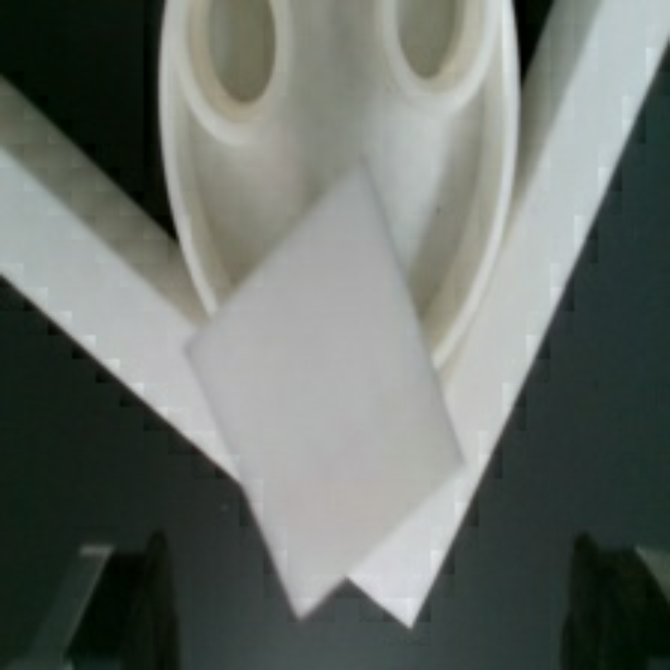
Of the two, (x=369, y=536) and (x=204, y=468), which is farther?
(x=204, y=468)

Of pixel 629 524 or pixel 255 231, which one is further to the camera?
pixel 629 524

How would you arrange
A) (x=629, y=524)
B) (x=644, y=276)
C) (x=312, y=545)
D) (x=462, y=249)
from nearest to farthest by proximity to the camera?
(x=312, y=545) → (x=462, y=249) → (x=644, y=276) → (x=629, y=524)

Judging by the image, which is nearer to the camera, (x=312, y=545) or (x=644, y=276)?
(x=312, y=545)

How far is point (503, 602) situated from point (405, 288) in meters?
0.155

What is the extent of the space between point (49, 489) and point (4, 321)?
0.129 ft

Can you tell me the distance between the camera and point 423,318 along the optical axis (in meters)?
0.163

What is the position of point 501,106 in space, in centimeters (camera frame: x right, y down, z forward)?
(4.8, -3.7, 14.0)

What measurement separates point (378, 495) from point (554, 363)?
126 mm

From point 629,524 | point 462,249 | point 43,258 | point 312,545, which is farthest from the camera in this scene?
point 629,524

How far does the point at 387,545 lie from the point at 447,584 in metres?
0.053

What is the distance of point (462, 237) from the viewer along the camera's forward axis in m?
0.159

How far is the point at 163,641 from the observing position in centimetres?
8.1

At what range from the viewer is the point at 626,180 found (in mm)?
171

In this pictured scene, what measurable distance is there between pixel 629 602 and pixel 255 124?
11.0 cm

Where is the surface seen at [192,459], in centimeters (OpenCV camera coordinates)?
(-5.7, 2.8, 18.3)

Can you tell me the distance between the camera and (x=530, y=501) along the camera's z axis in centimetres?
19.4

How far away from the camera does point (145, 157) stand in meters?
0.162

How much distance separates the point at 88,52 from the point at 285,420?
12.1cm

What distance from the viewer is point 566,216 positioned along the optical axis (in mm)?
141

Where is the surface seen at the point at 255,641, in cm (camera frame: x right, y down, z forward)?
(-3.5, 7.4, 20.0)

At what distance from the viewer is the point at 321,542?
0.084 meters

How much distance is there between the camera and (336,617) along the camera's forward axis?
7.88 inches
